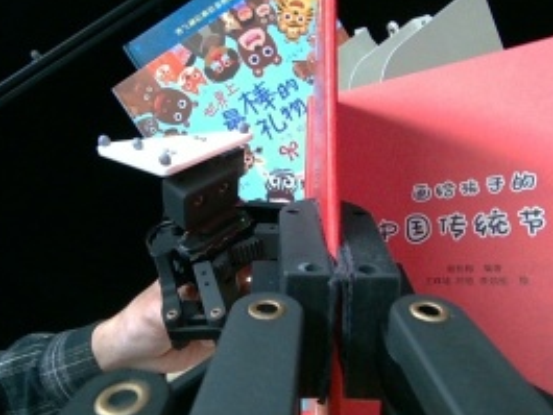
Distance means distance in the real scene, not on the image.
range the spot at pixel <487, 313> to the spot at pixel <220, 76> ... 44.0 centimetres
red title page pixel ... <543, 211>
